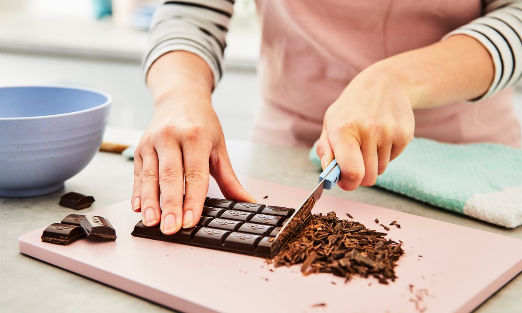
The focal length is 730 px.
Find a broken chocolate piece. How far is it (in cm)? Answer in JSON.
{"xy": [62, 234], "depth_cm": 63.8}
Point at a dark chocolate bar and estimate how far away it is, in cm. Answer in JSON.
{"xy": [229, 228], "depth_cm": 65.1}
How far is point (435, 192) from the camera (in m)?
0.76
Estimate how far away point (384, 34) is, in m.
0.92
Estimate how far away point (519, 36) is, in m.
0.81
